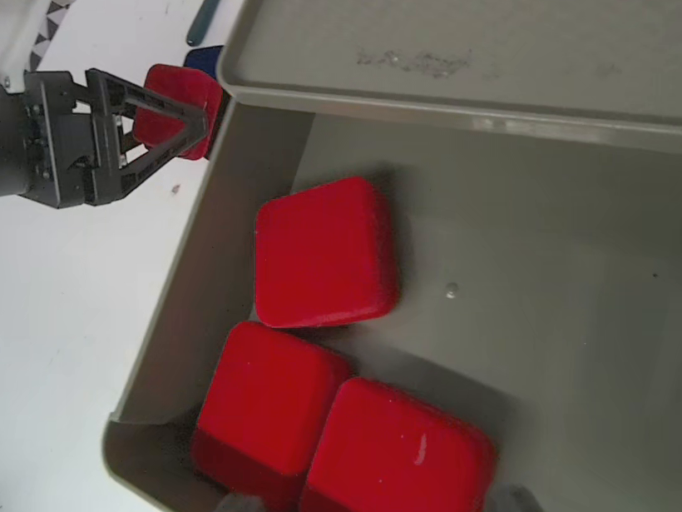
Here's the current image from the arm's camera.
Give me the width of the red case near column 326, row 243, please.

approx. 0.058 m

How far off is the red box near column 404, row 465 from the red case near column 326, row 243?

approx. 0.080 m

Okay, the red case near column 326, row 243 versus the red box near column 404, row 465: which one's closer to the camera?

the red box

